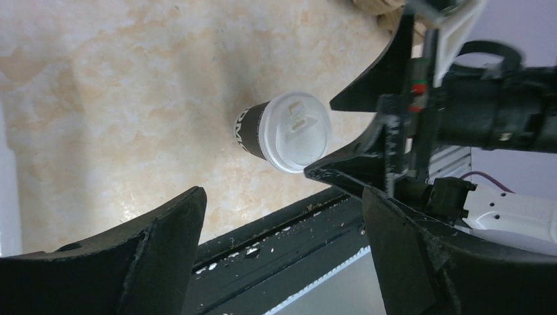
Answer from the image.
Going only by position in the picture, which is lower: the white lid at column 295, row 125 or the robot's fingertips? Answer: The robot's fingertips
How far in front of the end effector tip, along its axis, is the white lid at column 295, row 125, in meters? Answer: 0.137 m
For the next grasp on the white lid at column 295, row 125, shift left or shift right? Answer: Right
